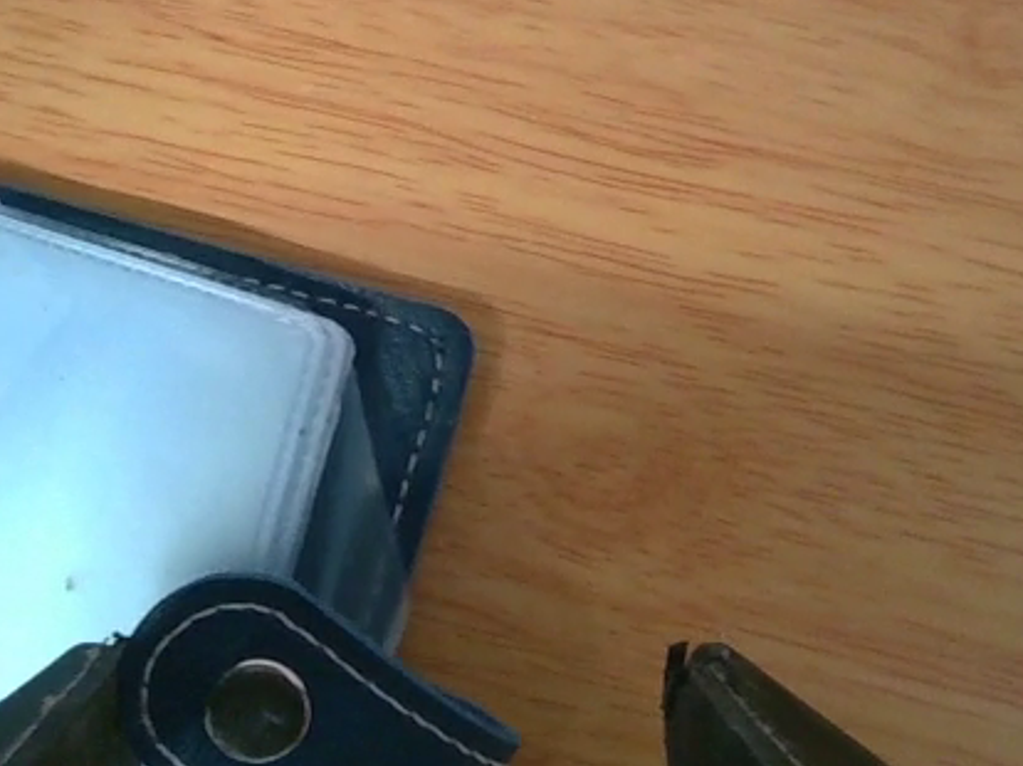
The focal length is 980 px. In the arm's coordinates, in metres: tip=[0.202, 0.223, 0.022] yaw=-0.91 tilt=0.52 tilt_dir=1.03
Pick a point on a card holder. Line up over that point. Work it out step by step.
Card holder: pixel (394, 354)
Going straight down, the gripper lands at: (402, 698)
Gap right in the image ≈ -0.003 m
Gap up in the image ≈ 0.034 m
Image right, in the arm's axes = (cos(yaw), sin(yaw)) = (cos(-0.91), sin(-0.91)) = (0.614, -0.790)
Image up, in the arm's axes = (-sin(yaw), cos(yaw)) = (0.790, 0.614)
Move = gap right × image right + gap up × image up = -0.003 × (0.614, -0.790) + 0.034 × (0.790, 0.614) = (0.025, 0.023) m
New position = tip + move = (0.202, 0.223) + (0.025, 0.023) = (0.227, 0.246) m
Length of the move = √(0.025² + 0.023²) = 0.034 m
Lined up already (within 0.02 m)? 0.034 ≥ 0.02, so no
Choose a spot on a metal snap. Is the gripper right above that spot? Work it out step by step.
Metal snap: pixel (258, 707)
Going straight down, the gripper lands at: (402, 698)
Gap right in the image ≈ -0.008 m
Gap up in the image ≈ 0.004 m
Image right, in the arm's axes = (cos(yaw), sin(yaw)) = (cos(-0.91), sin(-0.91)) = (0.614, -0.790)
Image up, in the arm's axes = (-sin(yaw), cos(yaw)) = (0.790, 0.614)
Move = gap right × image right + gap up × image up = -0.008 × (0.614, -0.790) + 0.004 × (0.790, 0.614) = (-0.002, 0.009) m
New position = tip + move = (0.202, 0.223) + (-0.002, 0.009) = (0.200, 0.232) m
Length of the move = √((-0.002)² + 0.009²) = 0.009 m
Lined up (within 0.02 m)? 0.009 < 0.02, so yes
